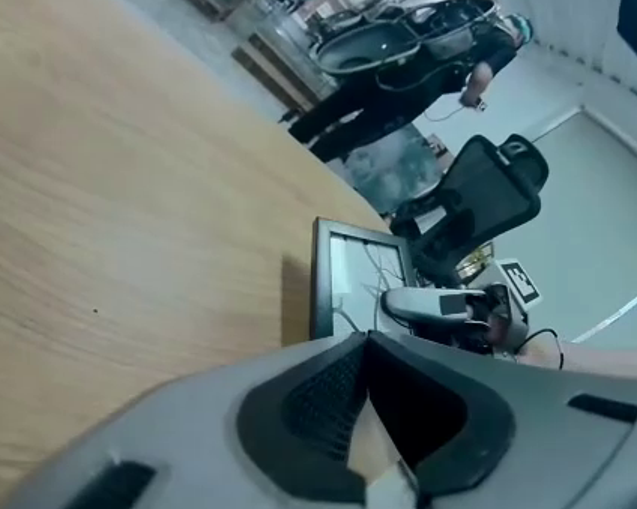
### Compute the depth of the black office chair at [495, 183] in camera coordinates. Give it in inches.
around 28.8 inches

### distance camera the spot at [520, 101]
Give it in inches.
around 56.7 inches

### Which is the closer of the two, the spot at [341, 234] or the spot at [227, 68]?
the spot at [341, 234]

